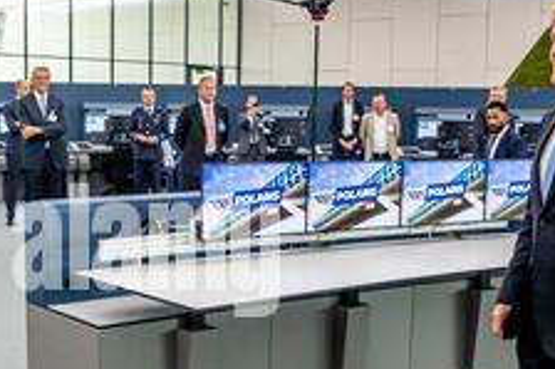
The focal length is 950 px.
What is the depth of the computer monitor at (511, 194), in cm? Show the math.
Edge pixels: (509, 159), (509, 221)
True span ≈ 30.3 cm
Apparent span = 221 − 159 = 62 px
Depth = focal length × true span ÷ apparent span = 950 × 30.3 ÷ 62 = 464.3 cm
